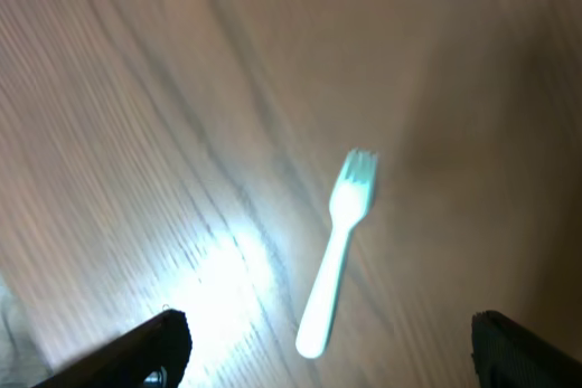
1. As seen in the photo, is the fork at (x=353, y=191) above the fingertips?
yes
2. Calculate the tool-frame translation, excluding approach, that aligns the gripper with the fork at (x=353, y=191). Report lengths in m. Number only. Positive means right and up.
0.021, -0.039
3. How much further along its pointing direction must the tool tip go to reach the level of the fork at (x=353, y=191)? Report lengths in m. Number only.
0.172
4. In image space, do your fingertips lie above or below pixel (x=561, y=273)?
below
